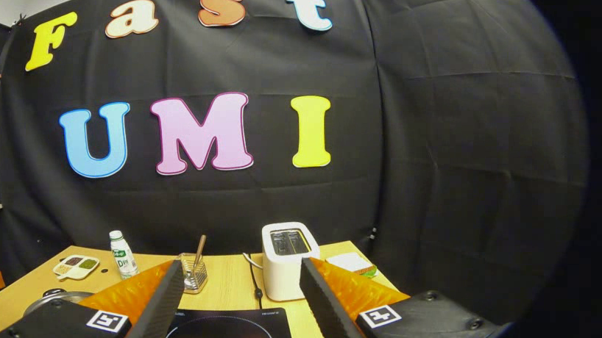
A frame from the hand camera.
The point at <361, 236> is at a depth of 118 cm.
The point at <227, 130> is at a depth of 87 cm.
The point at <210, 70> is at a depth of 81 cm.
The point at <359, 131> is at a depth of 110 cm.
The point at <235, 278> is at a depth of 63 cm.
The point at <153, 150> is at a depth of 77 cm.
